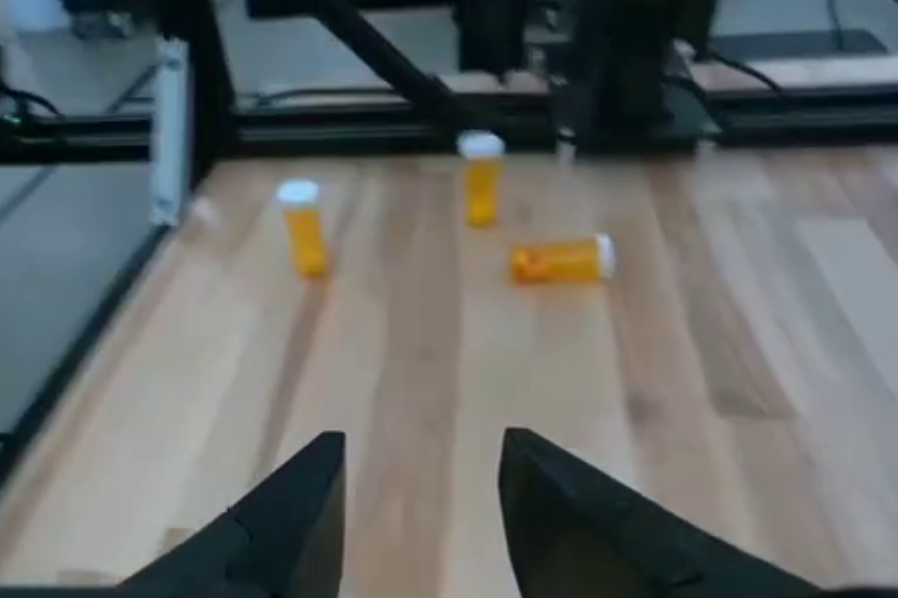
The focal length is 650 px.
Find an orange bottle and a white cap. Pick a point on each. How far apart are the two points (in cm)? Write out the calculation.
Orange bottle: at (579, 262), depth ~ 41.2 cm
White cap: at (481, 146), depth ~ 44.2 cm
Difference across the image ~ 10.1 cm
Depth difference = 44.2 - 41.2 = 3.0 cm
Total distance = sqrt(difference across the image**2 + depth difference**2) = sqrt(10.1**2 + 3.0**2) = 10.5 cm
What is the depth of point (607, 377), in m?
0.357
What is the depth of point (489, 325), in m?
0.398
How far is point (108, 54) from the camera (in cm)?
346.8
